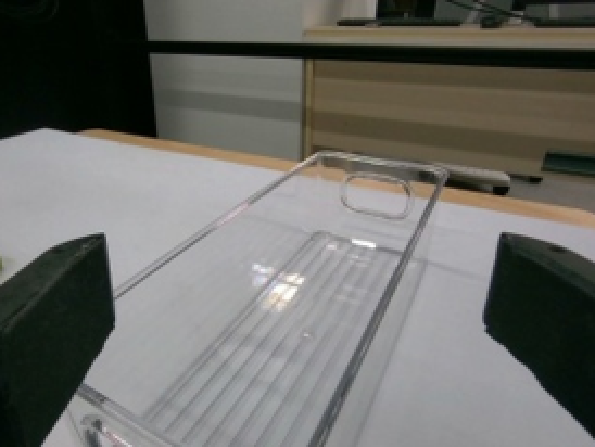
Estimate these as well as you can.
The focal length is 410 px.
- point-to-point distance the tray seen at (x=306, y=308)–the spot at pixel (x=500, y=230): 210 millimeters
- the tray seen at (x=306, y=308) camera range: 263 millimeters
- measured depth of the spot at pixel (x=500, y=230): 371 millimeters
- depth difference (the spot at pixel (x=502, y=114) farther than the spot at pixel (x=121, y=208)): 901 millimeters
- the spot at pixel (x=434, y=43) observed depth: 1236 millimeters
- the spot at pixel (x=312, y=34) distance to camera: 1394 millimeters
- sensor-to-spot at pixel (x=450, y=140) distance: 1392 millimeters
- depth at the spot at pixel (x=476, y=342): 243 millimeters
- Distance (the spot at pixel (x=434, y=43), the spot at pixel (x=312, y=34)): 402 millimeters
